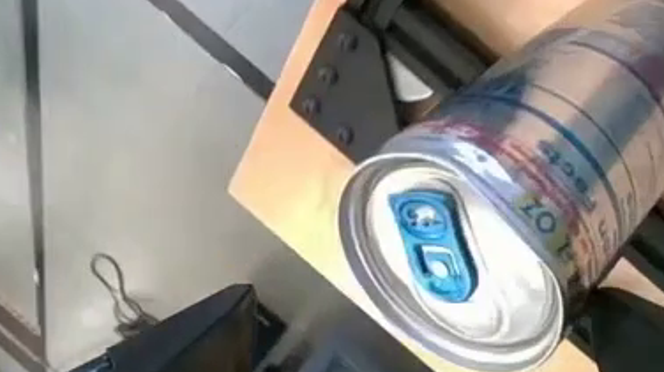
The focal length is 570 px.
Q: Need the farther of the spot at pixel 265,16 and the spot at pixel 484,122 from the camera. Answer in a sentence.
A: Of the spot at pixel 265,16 and the spot at pixel 484,122, the more remote from the camera is the spot at pixel 265,16.
Q: Length of the straight line joining the spot at pixel 265,16 and the spot at pixel 11,337? Answer in a sentence.
A: Between the spot at pixel 265,16 and the spot at pixel 11,337, the distance is 3.394 m.
Q: How far does the camera sit from the spot at pixel 647,73? Answer in a sentence.
A: The image puts the spot at pixel 647,73 at a depth of 0.132 m.
Q: Depth of the spot at pixel 648,2 from the viewer? Answer in a sentence.
A: The distance between the camera and the spot at pixel 648,2 comes out to 0.158 m.
Q: Which object has the greater depth, the spot at pixel 11,337 or the spot at pixel 48,196? Answer in a sentence.
A: Between the spot at pixel 11,337 and the spot at pixel 48,196, the more distant from the lens is the spot at pixel 11,337.
Q: How far does the camera sit from the spot at pixel 315,43? Answer in a sentence.
A: The spot at pixel 315,43 lies at roughly 0.263 m from the camera.
Q: The spot at pixel 648,2 to the spot at pixel 484,122, how far? Answer in a sentence.
A: The spot at pixel 648,2 and the spot at pixel 484,122 sit about 0.084 m from each other.
Q: Distance from the spot at pixel 647,73 to the spot at pixel 48,196? Answer in a sentence.
A: In the real scene, the spot at pixel 48,196 and the spot at pixel 647,73 are separated by 2.812 m, point to point.
